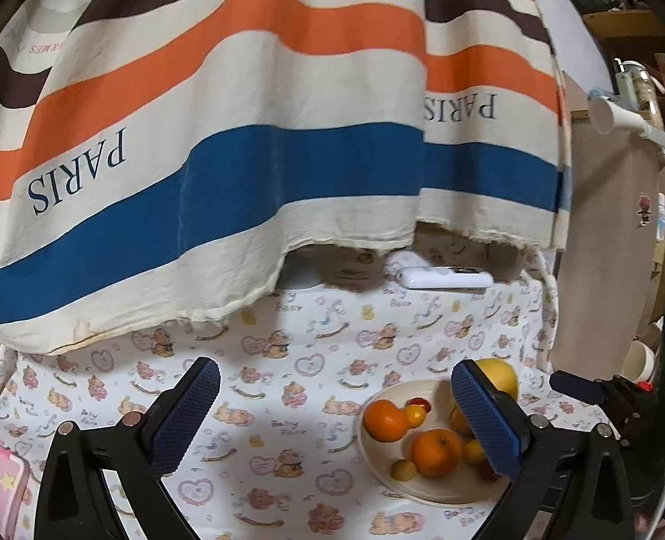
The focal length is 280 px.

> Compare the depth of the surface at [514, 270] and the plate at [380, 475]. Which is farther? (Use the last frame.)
the surface at [514, 270]
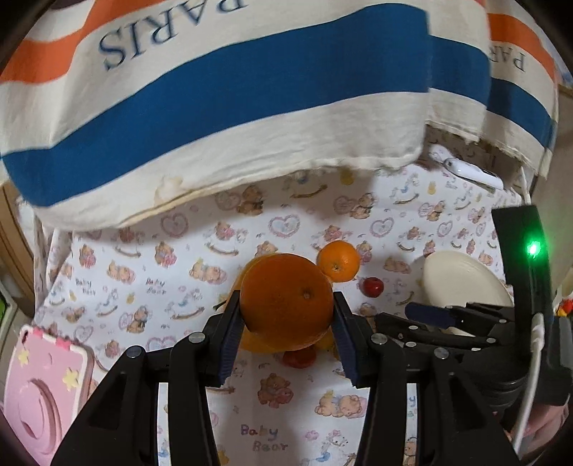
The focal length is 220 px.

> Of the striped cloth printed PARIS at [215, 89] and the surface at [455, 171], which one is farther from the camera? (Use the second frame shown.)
the surface at [455, 171]
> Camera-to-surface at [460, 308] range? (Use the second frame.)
144 millimeters
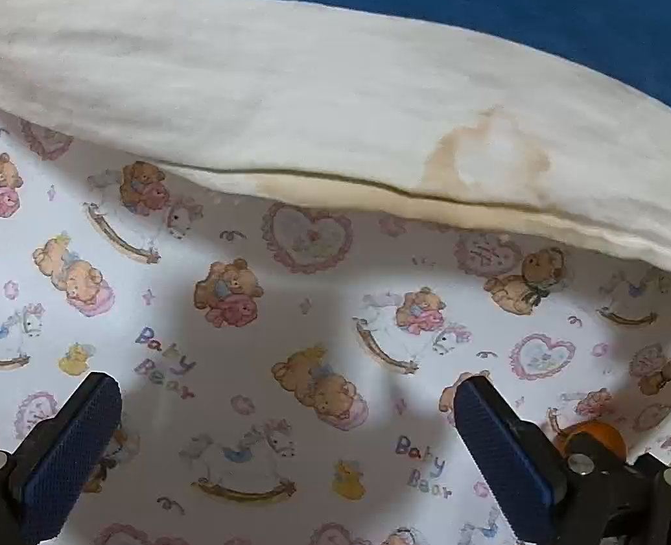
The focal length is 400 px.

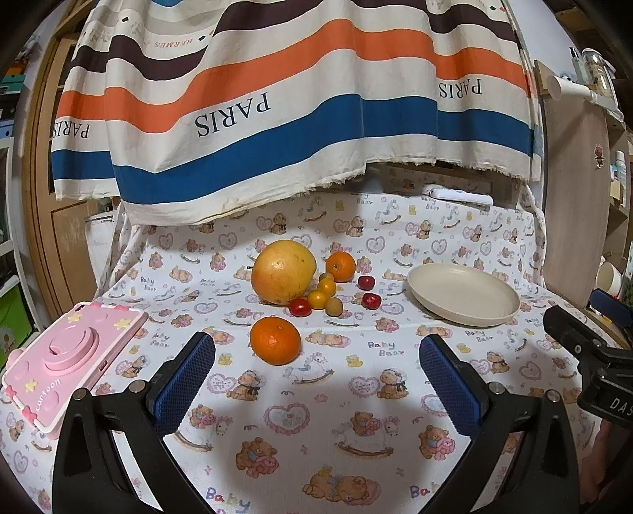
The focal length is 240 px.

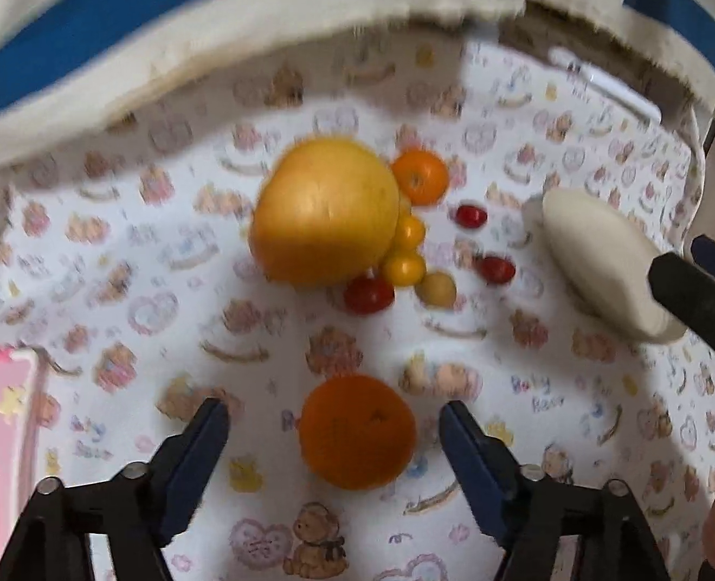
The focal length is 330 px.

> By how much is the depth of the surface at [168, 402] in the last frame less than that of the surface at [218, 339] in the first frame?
122 millimeters
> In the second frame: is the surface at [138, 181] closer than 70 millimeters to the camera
nope
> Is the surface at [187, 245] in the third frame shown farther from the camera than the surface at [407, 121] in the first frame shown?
nope
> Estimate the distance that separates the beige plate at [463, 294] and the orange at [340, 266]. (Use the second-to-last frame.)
211 millimeters
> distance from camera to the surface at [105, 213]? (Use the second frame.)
140 millimeters
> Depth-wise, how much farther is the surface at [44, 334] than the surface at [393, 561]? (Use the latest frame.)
57 millimeters
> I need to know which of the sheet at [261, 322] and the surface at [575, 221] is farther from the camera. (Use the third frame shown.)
the sheet at [261, 322]
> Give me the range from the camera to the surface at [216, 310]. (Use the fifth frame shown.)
191 millimeters
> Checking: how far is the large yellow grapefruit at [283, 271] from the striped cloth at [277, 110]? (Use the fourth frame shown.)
234 millimeters
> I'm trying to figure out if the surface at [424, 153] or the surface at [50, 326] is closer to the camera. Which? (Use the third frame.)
the surface at [424, 153]
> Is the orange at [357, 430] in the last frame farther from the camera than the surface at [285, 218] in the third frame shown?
nope
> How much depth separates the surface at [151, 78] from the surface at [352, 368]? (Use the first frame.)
170 millimeters
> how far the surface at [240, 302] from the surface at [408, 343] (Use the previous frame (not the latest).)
235 millimeters
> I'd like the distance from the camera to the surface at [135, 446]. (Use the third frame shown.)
127 millimeters
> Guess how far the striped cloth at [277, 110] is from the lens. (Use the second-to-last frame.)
302 millimeters
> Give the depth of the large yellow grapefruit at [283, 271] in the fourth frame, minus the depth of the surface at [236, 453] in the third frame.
149 millimeters
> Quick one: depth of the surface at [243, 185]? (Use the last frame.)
254 millimeters
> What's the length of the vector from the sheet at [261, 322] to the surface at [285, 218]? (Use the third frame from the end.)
51 millimeters
